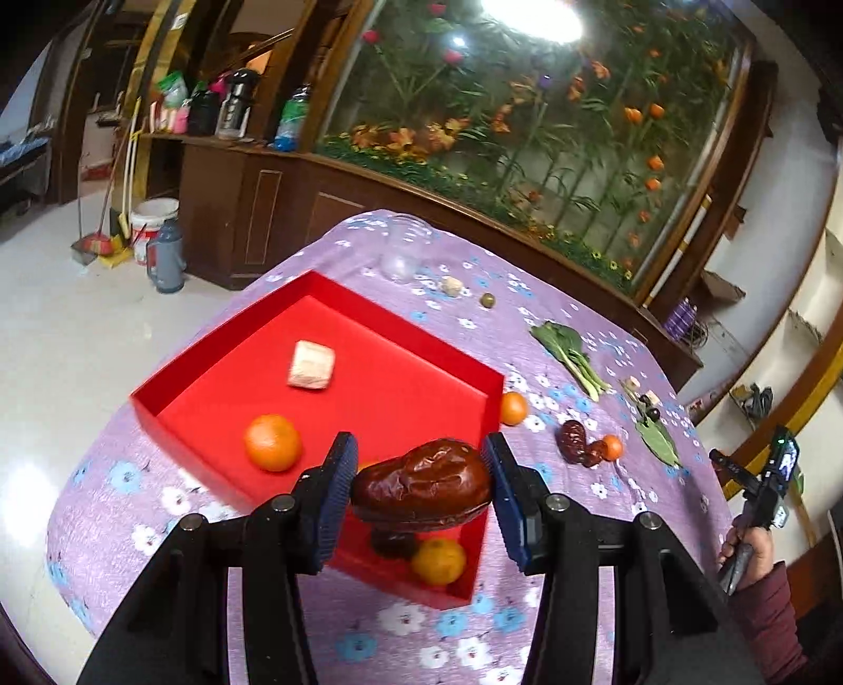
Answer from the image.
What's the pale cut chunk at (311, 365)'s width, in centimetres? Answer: 3.3 cm, roughly.
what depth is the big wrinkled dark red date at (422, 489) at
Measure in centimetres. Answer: Maybe 9.4 cm.
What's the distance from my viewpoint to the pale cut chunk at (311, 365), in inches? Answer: Roughly 9.2 in.
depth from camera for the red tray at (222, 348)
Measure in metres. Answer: Looks like 0.223 m.
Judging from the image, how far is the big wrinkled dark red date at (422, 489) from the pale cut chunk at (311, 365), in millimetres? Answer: About 165 mm, straight-line.
